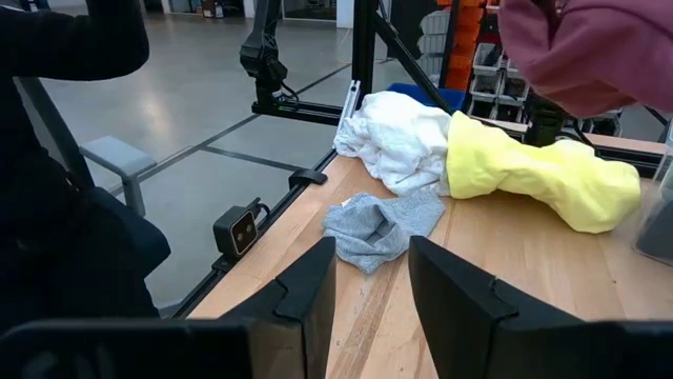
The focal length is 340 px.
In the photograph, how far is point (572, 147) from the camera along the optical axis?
1.548 ft

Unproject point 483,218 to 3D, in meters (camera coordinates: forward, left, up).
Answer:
(0.489, -0.211, -0.041)

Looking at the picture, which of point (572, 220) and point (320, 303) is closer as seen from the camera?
point (320, 303)

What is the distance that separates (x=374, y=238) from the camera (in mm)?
419

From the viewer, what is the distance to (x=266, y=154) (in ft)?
8.042

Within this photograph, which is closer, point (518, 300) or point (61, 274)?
point (518, 300)

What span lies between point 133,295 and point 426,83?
2.473 feet

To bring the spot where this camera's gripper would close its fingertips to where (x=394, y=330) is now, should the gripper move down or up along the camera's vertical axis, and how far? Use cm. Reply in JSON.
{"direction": "down", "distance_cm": 12.0}

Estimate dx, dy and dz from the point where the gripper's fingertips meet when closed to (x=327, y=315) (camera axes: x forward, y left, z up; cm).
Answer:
(-2.6, 1.3, -1.2)

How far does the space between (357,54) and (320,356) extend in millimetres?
671

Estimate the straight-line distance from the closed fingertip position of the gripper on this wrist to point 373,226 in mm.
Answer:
318

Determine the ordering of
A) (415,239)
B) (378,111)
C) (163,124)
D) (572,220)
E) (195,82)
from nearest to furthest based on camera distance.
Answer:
(415,239), (572,220), (378,111), (163,124), (195,82)

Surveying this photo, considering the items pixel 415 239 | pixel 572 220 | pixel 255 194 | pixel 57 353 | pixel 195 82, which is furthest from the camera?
pixel 195 82

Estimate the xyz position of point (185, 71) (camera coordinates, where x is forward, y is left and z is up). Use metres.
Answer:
(4.278, 1.917, 1.508)

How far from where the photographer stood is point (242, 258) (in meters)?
0.420

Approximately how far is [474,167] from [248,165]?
1.991m

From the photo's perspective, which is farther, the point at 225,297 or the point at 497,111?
the point at 497,111

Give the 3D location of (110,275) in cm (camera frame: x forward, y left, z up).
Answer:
(69.1, 46.4, -17.5)

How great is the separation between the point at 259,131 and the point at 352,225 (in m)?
2.508

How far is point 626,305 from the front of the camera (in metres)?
0.360

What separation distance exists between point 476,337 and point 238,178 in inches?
86.71

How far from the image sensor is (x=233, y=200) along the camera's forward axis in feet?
6.439

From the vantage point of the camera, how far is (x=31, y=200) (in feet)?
1.798

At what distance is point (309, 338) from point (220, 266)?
0.376 meters

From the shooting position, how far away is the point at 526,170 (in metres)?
0.454

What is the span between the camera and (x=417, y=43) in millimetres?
2606

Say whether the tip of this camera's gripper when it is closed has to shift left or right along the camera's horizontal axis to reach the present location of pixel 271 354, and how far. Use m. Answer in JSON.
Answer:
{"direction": "left", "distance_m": 0.018}
